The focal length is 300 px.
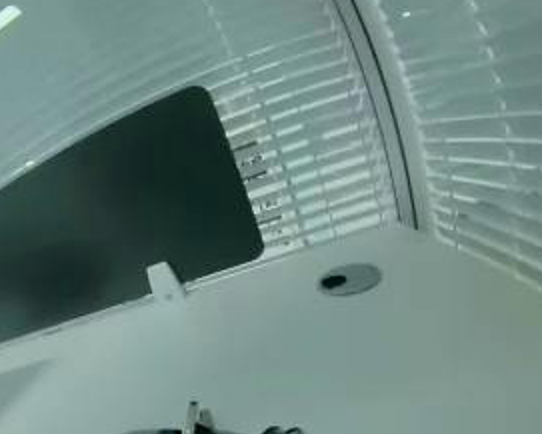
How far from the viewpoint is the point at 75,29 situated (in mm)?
353

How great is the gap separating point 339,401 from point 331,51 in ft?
1.37

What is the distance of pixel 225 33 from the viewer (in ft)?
1.28

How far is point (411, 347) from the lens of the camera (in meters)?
0.20

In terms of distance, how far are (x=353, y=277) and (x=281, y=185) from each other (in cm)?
17.0

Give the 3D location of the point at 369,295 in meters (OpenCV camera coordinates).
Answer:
(0.093, 0.070, 0.279)

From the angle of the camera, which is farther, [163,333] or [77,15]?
[77,15]

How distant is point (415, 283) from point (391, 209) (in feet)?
0.62

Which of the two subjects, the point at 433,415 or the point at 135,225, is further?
the point at 135,225

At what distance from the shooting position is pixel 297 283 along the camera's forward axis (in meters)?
0.34

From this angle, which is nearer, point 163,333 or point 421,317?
point 421,317

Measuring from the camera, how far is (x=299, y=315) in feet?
0.92

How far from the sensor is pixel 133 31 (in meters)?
0.37

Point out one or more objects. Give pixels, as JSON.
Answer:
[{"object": "slim implement", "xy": [195, 427]}]

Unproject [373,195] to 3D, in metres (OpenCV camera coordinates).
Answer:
(0.147, -0.033, 0.446)

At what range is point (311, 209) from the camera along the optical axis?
44.0 cm

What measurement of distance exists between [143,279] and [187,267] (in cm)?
6.7

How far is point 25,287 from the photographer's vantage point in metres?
0.35
